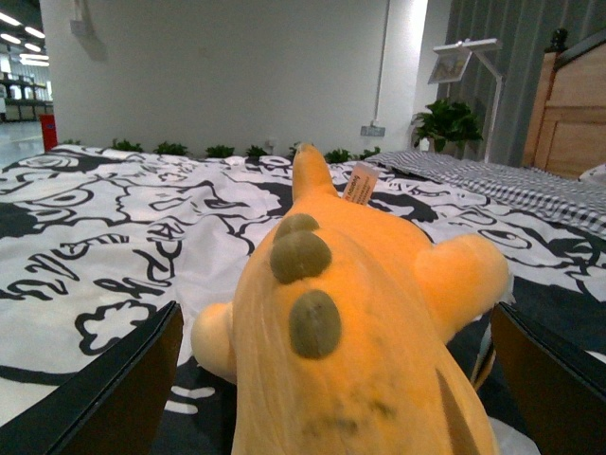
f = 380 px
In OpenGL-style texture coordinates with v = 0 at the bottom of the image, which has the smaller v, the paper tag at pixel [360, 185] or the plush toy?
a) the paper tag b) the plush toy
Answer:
b) the plush toy
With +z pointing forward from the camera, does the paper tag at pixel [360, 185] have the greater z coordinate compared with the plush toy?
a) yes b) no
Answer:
a) yes
